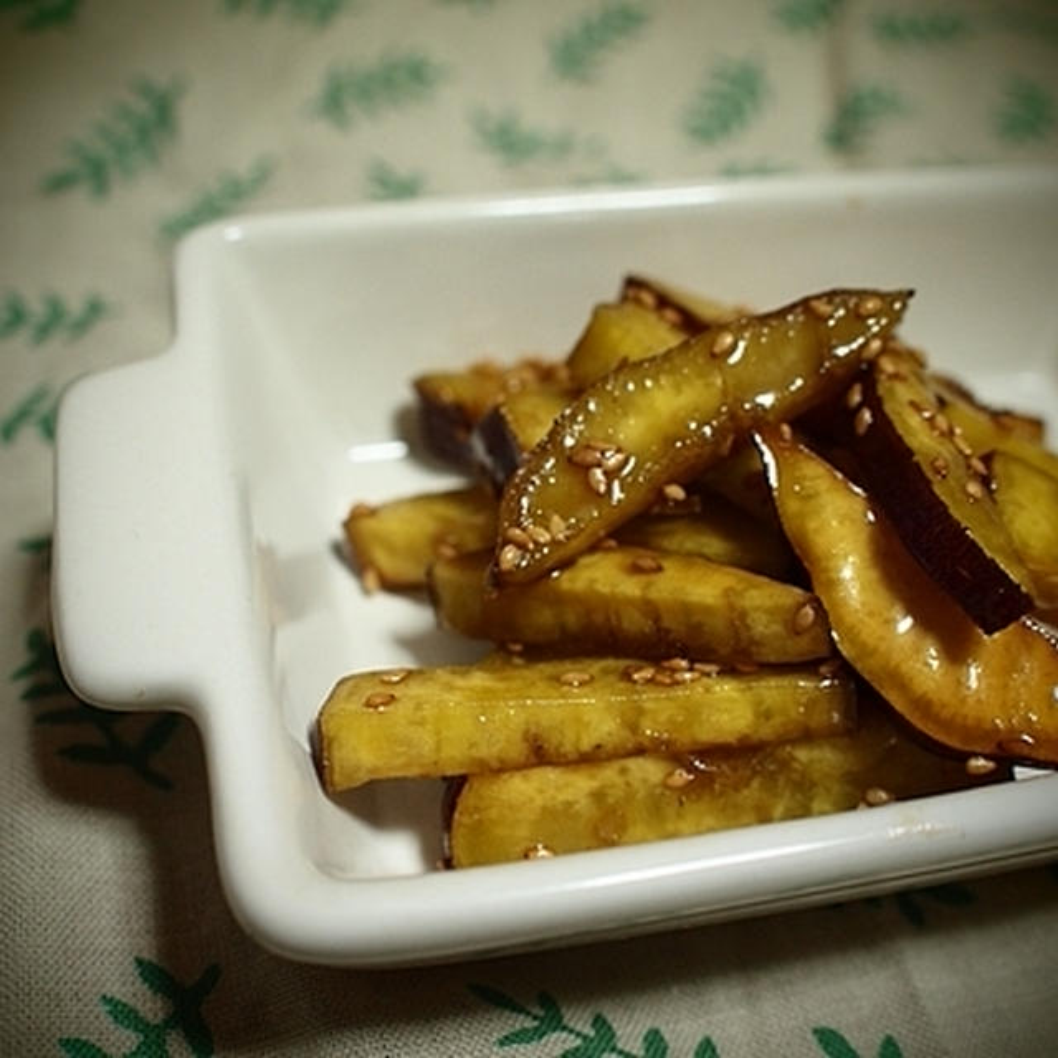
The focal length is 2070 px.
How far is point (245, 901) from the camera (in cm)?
19.5
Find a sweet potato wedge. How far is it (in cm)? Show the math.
Location: (686, 794)
Endpoints: (448, 829), (999, 769)
Size in pixels = √((999 − 448)² + (829 − 769)²) = 554 px
Real size ≈ 5.7 cm
Distance = focal length × real size ÷ size in pixels = 2070 × 5.7 ÷ 554 = 21.3 cm
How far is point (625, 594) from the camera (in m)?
0.218
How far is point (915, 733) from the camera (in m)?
0.214
